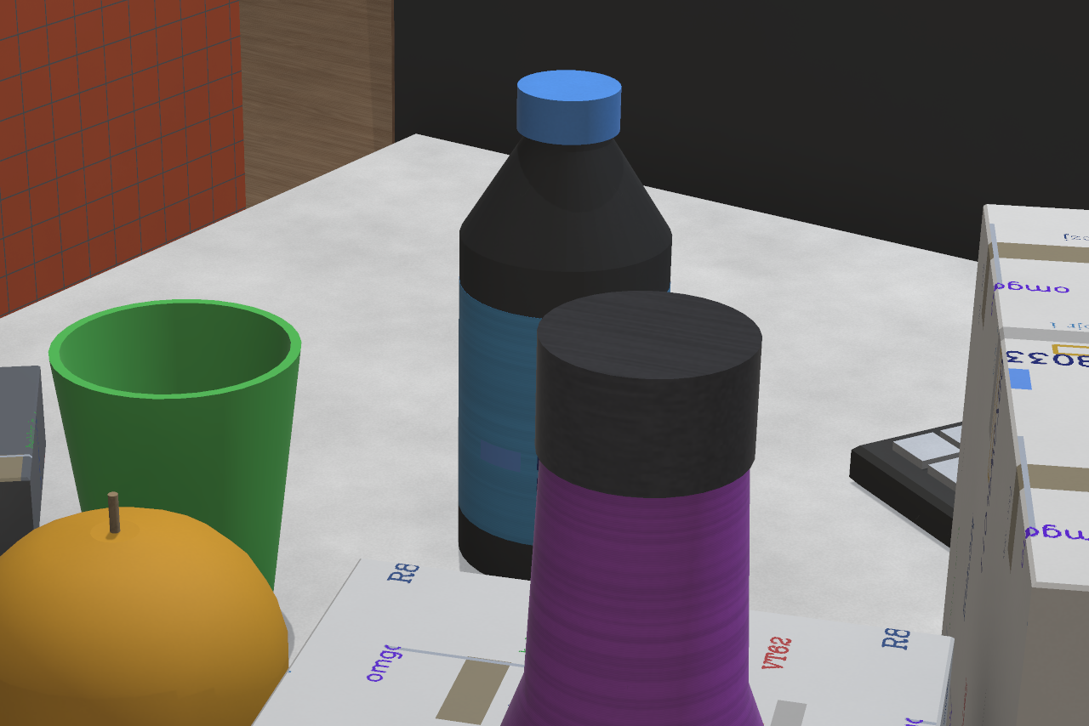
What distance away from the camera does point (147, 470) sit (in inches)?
26.03

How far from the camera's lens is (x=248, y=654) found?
58.7 cm

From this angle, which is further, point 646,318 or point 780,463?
point 780,463

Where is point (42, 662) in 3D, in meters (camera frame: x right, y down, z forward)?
(-0.119, 0.071, 0.571)

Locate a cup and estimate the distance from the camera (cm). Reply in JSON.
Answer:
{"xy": [183, 435], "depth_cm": 65.6}

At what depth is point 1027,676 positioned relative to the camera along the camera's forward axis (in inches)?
17.59

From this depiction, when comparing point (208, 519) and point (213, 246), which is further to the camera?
point (213, 246)

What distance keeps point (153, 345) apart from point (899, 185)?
1.276ft

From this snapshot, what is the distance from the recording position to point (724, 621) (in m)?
0.328

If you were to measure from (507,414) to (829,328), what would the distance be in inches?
9.53

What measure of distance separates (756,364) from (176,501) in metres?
0.373

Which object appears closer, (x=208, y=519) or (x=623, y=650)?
(x=623, y=650)

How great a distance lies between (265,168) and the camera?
294.7 centimetres

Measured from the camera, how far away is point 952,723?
2.009 ft

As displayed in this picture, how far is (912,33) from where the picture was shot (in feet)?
3.171

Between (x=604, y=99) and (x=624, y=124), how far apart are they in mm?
371

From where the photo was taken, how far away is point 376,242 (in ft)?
3.255

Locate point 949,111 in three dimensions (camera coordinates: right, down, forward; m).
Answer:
(0.162, -0.101, 0.969)
